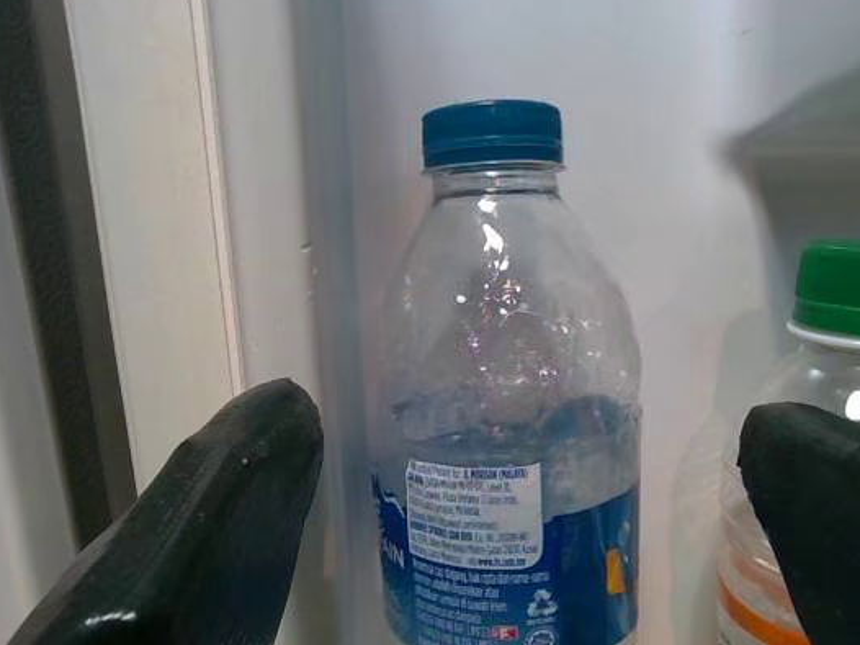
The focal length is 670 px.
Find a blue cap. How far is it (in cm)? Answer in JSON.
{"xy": [483, 131], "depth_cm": 12.6}
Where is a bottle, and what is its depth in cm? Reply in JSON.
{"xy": [507, 472], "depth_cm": 13.3}
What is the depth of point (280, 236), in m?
0.123
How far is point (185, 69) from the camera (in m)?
0.106
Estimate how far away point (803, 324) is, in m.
0.144
